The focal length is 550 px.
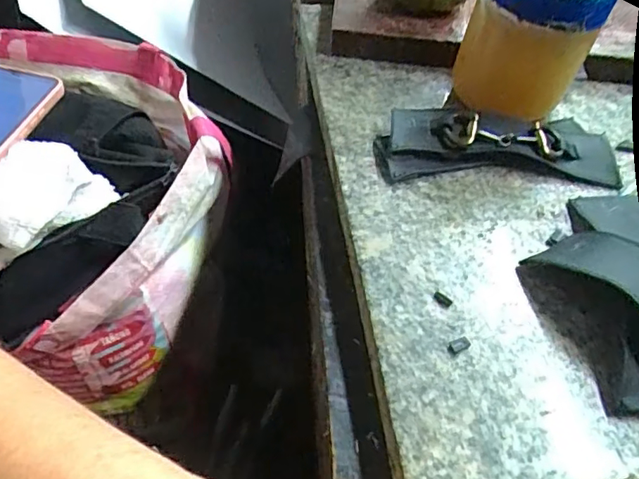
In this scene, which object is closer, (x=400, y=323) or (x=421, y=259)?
(x=400, y=323)

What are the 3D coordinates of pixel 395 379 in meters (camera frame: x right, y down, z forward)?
(0.032, 0.059, 0.231)

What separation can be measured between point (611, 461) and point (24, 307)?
13.18 inches

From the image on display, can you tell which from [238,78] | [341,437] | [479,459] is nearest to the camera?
[479,459]

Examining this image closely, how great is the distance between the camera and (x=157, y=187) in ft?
1.300

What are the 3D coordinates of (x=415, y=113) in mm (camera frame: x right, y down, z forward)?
(60, -78, 340)

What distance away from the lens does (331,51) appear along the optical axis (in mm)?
412

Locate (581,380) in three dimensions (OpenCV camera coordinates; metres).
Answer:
(0.113, 0.061, 0.236)

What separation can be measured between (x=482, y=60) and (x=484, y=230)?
0.117 meters

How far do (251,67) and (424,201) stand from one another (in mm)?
653

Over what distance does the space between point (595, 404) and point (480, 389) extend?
49 mm

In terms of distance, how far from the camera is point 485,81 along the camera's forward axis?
0.348 m

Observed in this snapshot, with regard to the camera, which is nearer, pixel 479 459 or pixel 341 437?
pixel 479 459

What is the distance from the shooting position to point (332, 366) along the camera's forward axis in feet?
0.832

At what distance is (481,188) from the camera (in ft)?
1.046

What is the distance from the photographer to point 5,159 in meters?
0.390

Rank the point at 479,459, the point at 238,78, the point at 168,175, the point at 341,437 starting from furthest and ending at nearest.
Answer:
the point at 238,78 → the point at 168,175 → the point at 341,437 → the point at 479,459

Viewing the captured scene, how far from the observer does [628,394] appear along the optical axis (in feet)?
0.741

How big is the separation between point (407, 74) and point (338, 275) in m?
0.182

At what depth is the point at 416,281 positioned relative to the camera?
0.267 metres

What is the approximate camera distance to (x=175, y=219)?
39.7 centimetres

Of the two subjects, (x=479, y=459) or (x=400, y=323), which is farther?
(x=400, y=323)

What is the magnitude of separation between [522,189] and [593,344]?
0.106 metres
